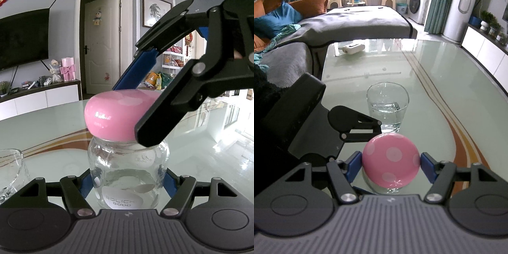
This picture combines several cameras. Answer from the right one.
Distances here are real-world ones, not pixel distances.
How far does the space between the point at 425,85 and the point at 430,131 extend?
0.23 metres

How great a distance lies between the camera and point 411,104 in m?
0.49

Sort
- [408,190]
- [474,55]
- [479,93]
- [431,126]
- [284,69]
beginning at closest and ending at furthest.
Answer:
[408,190] → [431,126] → [479,93] → [284,69] → [474,55]

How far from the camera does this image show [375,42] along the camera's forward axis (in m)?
0.77

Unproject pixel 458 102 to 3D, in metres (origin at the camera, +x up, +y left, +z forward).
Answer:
(0.094, -0.301, 0.510)

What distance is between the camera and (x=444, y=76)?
0.61m

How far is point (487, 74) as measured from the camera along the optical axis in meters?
1.98

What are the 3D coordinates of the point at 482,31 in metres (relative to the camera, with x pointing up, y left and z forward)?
(1.818, -1.907, 1.835)

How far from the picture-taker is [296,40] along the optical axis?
0.90 m

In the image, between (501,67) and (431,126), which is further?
(501,67)

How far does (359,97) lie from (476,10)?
3.75 meters

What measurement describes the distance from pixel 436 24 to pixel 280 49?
335.5 cm

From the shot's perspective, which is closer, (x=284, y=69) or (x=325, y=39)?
(x=284, y=69)

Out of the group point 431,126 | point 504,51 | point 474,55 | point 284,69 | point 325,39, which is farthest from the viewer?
point 474,55

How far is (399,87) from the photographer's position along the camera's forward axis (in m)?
0.37

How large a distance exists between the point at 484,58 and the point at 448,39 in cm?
118.8

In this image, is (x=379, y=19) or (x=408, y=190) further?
(x=379, y=19)

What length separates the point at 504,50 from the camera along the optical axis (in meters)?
1.45

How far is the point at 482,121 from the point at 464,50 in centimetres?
290.4

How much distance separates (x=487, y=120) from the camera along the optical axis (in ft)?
1.54

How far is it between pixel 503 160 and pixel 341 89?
65.4cm

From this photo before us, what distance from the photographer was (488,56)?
1.85 meters

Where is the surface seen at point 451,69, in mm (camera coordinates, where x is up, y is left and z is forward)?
(295, -363, 650)
